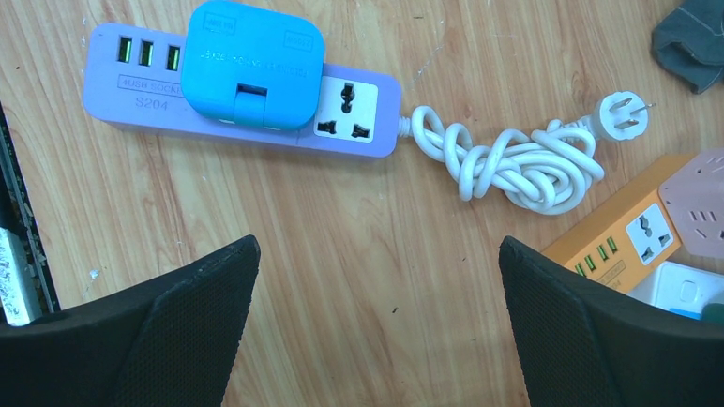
How far off are the gripper fingertips from the purple power strip at (133, 98)?
A: 0.226m B: 0.096m C: 0.147m D: 0.062m
Answer:
C
Along the approach direction, how far must the gripper still advance to reach the blue adapter plug at (255, 49)?
A: 0.055m B: 0.100m C: 0.031m D: 0.180m
Answer:
B
Align with the blue adapter plug at (255, 49): left or right?
A: left B: right
Answer:
A
